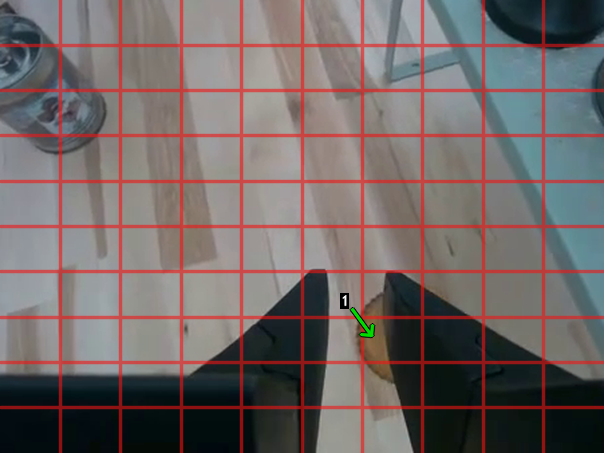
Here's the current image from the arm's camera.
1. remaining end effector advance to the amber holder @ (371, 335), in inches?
approx. 7 in
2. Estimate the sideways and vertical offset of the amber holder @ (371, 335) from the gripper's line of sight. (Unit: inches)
right 1 in and down 6 in
